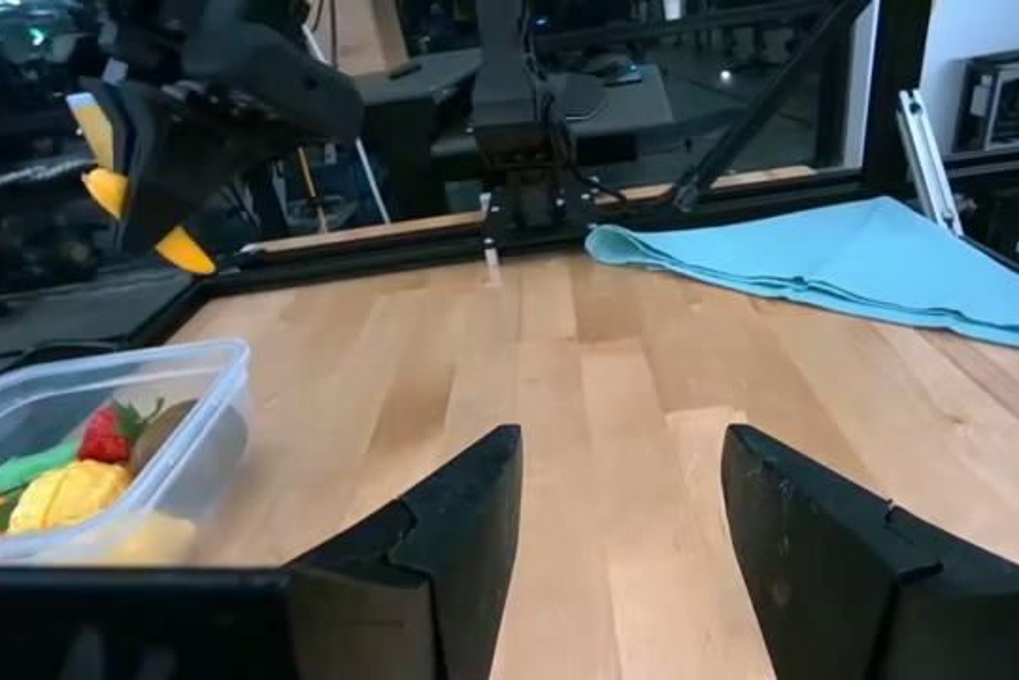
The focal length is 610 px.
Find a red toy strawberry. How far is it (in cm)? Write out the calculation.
Location: (119, 424)
Edges: (97, 414), (136, 440)
Size in the image = √((136 − 97)² + (440 − 414)²) = 47 px
Physical size ≈ 2.9 cm
Distance from the camera = focal length × physical size ÷ size in the image = 610 × 2.9 ÷ 47 = 37.6 cm
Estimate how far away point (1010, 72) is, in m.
2.745
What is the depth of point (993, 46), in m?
2.829
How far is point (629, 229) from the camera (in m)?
0.623
